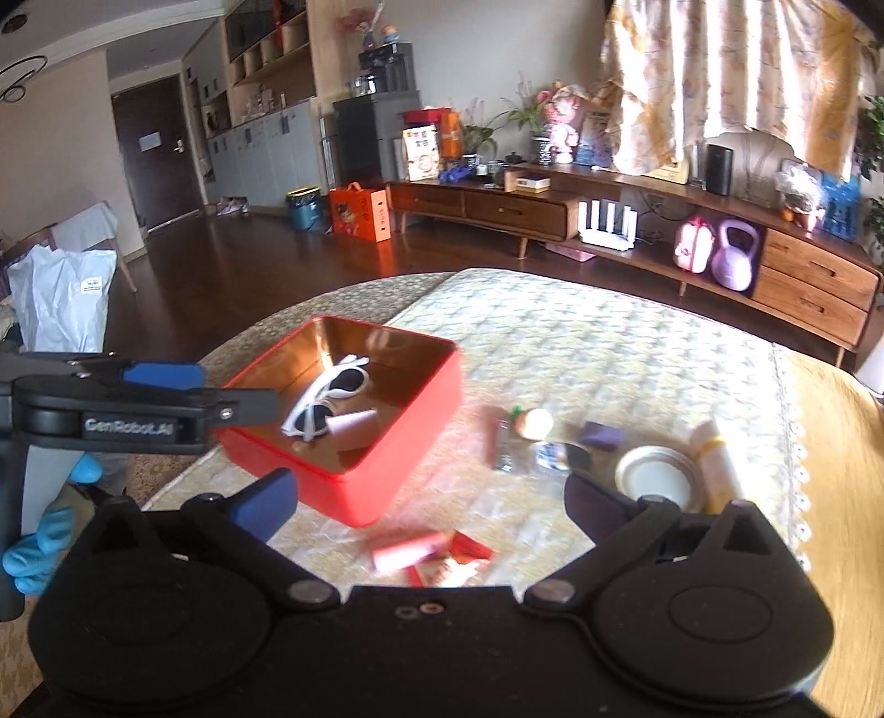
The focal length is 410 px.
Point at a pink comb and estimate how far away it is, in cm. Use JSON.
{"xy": [353, 423], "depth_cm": 33.8}
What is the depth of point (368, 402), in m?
0.41
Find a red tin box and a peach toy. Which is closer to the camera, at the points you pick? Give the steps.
Red tin box: pixel (387, 486), depth ≈ 30.8 cm
Peach toy: pixel (533, 423), depth ≈ 34.8 cm
Depths: 30.8 < 34.8
Answer: red tin box
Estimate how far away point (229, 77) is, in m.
2.90
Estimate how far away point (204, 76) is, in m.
3.17
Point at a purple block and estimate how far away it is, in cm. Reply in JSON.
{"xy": [602, 435], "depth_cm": 33.7}
